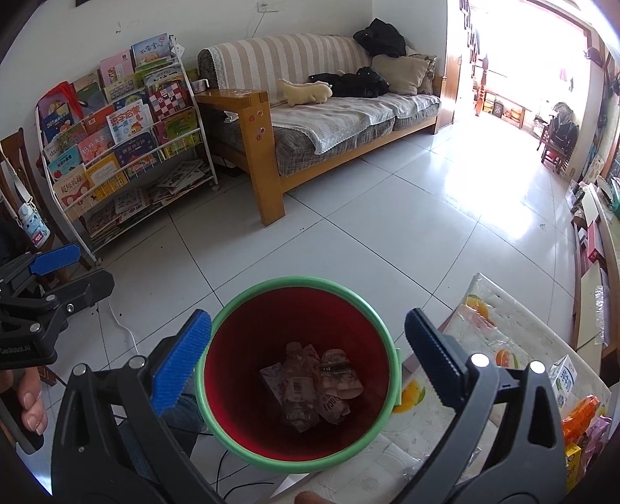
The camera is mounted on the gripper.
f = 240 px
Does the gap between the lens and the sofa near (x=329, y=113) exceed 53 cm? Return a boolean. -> True
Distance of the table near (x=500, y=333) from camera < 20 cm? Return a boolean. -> False
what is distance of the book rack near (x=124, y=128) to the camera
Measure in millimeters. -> 821 mm
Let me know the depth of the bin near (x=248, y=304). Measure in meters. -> 0.31 m
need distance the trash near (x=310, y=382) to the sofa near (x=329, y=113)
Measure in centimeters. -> 115 cm
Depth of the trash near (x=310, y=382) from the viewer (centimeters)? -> 36 cm
